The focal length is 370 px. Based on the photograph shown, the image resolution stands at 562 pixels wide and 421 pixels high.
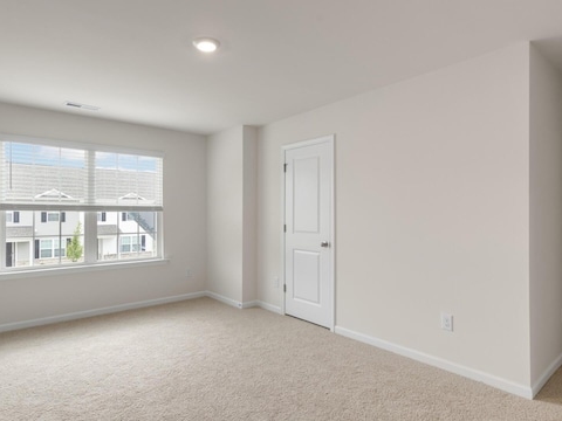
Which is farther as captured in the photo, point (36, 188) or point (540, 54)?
point (36, 188)

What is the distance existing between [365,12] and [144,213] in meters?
3.90

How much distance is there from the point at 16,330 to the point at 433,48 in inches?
189

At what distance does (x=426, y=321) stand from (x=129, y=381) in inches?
96.7

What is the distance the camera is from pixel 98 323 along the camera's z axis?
163 inches

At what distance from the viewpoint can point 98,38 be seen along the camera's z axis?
2.43 m

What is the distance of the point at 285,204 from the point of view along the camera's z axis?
181 inches

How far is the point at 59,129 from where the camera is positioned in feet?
13.9

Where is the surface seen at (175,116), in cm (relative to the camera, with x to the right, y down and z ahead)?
(-130, -115, 443)

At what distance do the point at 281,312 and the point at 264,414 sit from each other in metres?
2.30

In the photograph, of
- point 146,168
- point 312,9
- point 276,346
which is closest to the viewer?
point 312,9

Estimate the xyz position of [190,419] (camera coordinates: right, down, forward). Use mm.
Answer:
(-570, 1305, 2271)

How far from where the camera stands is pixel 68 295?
4263 mm

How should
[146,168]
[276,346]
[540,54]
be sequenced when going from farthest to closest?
[146,168] → [276,346] → [540,54]

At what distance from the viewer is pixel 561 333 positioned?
129 inches

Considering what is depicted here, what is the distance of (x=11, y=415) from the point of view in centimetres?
223

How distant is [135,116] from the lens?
443 centimetres

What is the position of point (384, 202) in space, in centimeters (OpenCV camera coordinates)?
(96, -7, 352)

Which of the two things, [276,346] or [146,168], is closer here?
[276,346]

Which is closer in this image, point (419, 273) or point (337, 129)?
point (419, 273)

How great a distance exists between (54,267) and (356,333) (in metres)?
3.50

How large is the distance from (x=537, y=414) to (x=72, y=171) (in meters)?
4.93

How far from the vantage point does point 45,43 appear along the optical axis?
8.17ft
